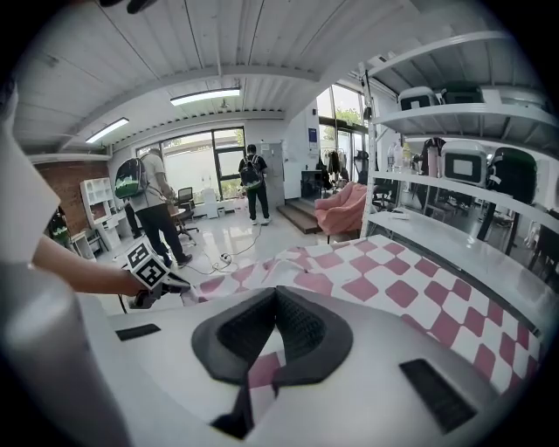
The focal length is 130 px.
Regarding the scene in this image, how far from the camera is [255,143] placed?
334.5cm

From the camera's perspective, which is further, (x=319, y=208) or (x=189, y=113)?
(x=189, y=113)

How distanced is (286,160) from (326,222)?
2615 millimetres

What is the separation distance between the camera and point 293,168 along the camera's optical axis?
353.6cm

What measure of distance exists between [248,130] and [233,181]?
1.53 m

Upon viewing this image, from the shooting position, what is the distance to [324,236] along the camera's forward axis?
211.9 centimetres

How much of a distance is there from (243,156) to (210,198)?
1586 mm

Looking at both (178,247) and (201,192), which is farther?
(201,192)

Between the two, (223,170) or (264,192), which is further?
(223,170)

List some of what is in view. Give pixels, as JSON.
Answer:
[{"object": "cloth", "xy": [410, 292]}]

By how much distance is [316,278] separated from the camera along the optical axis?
32.8 centimetres

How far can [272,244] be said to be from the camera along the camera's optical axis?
6.630ft

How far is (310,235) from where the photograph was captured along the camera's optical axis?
2196 millimetres

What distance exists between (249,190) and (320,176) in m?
2.55

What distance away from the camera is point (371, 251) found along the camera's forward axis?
0.41m

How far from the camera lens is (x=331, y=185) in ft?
14.13

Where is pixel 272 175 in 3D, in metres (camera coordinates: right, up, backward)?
(-0.182, 1.220, -3.457)

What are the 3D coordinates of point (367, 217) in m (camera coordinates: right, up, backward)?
(0.774, 0.029, -1.035)
